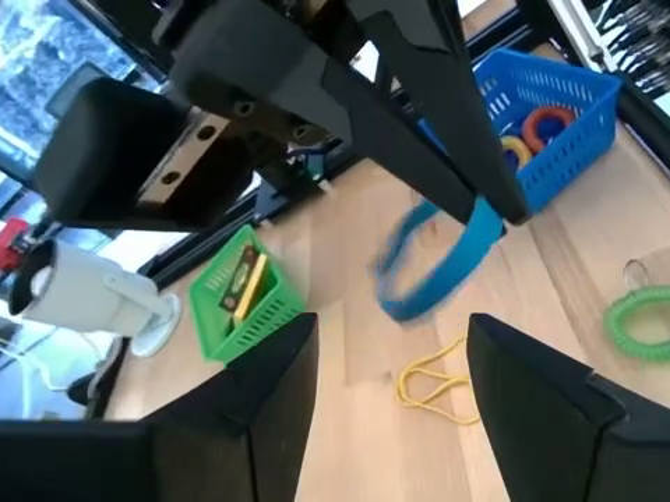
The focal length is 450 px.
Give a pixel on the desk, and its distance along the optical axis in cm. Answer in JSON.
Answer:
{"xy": [556, 370], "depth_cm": 7.4}

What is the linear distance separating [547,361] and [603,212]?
298mm

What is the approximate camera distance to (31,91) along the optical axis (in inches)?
107.94

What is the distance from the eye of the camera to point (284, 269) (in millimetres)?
561

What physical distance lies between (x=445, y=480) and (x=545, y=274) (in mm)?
161

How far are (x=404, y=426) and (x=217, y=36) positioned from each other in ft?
0.986

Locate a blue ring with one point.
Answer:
(437,261)

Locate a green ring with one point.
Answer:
(656, 320)

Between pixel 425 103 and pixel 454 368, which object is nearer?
pixel 425 103

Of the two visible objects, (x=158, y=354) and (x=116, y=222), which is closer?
(x=116, y=222)

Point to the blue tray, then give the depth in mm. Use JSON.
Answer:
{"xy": [556, 98], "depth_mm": 387}

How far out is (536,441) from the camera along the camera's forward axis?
2.87 inches

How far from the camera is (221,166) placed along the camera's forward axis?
170mm

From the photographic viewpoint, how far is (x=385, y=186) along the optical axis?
1.716 feet

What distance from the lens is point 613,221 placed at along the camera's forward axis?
12.45 inches

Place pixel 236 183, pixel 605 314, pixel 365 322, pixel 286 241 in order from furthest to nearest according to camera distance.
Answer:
pixel 286 241
pixel 365 322
pixel 605 314
pixel 236 183

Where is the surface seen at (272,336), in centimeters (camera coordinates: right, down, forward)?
(-1.2, 1.7, 9.0)

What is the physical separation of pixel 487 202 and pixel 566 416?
0.046 m

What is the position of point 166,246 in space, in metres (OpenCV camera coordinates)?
(-0.303, -0.009, 0.826)

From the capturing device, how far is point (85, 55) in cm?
269.4

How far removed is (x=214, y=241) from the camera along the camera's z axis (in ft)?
2.353
